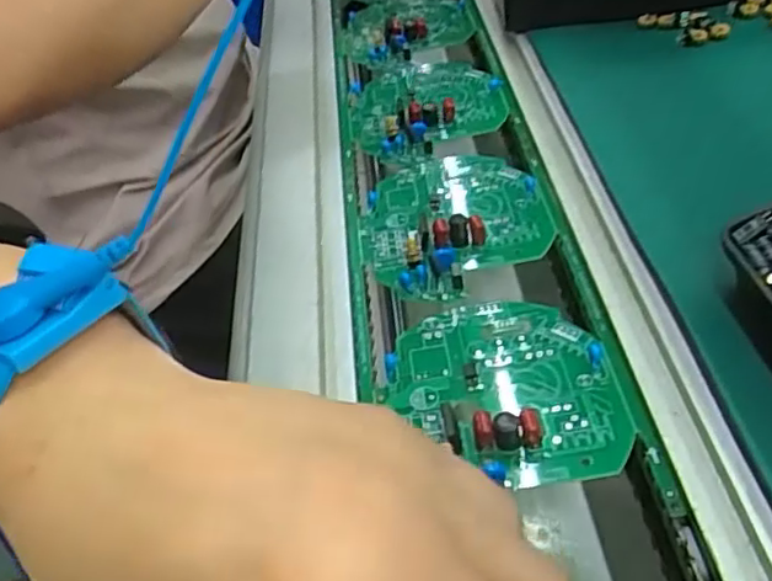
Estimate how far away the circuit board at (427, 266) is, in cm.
33.5
